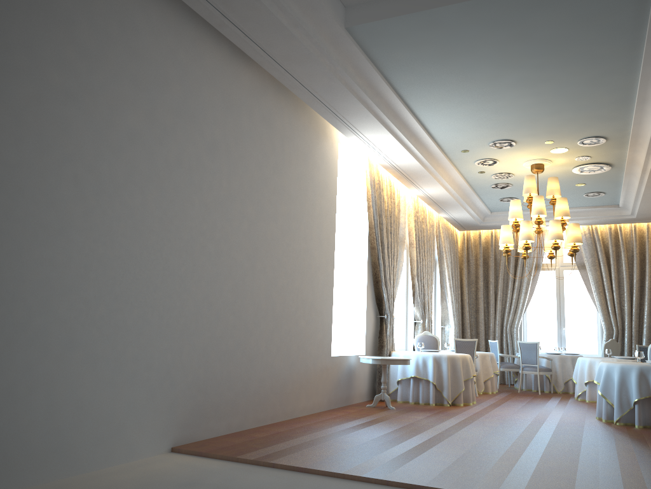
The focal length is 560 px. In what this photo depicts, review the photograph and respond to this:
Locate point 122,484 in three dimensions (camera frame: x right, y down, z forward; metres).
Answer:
(-1.46, 1.72, 4.04)

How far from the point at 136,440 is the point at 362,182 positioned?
252 inches

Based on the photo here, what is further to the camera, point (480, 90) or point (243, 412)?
point (480, 90)

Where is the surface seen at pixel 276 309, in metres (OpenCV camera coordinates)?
(-0.60, 0.80, 6.97)

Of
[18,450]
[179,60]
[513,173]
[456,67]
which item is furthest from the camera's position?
[513,173]

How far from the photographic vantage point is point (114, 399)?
458 centimetres

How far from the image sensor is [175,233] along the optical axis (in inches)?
209

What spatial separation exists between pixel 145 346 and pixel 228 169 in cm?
216

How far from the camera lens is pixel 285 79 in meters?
6.72

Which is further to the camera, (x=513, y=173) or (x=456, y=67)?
(x=513, y=173)

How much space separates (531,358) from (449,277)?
2789 mm

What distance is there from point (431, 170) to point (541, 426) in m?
4.84

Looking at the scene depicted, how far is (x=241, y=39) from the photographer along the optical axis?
19.2 feet

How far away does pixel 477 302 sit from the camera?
15087 mm

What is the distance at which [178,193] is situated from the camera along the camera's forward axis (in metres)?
5.39

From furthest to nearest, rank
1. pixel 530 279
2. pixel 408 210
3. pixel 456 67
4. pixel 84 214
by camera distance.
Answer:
1. pixel 530 279
2. pixel 408 210
3. pixel 456 67
4. pixel 84 214

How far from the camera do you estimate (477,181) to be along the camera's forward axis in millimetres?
11625

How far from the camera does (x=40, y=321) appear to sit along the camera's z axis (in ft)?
13.1

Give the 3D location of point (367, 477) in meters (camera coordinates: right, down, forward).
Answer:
(0.33, 1.80, 4.35)

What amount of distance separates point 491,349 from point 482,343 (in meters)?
1.34

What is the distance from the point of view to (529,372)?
1216 cm

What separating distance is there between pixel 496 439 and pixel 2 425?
485cm

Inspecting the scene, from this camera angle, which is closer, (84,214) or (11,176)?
(11,176)
